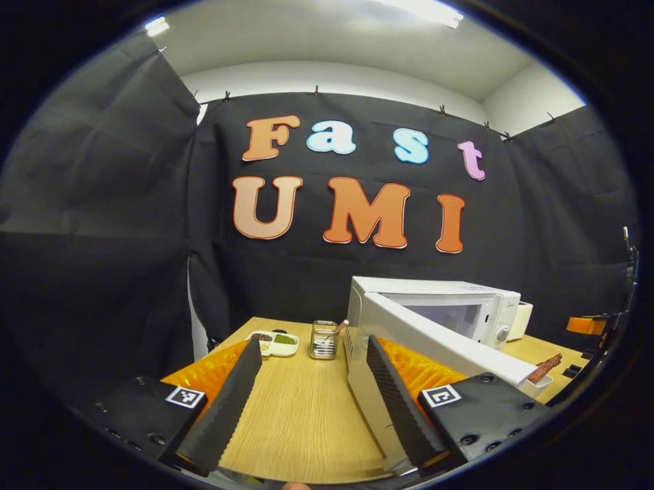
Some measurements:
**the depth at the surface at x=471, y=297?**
around 16.1 inches

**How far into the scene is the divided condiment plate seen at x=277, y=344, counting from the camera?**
around 22.3 inches

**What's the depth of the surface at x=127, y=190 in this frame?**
around 20.4 inches

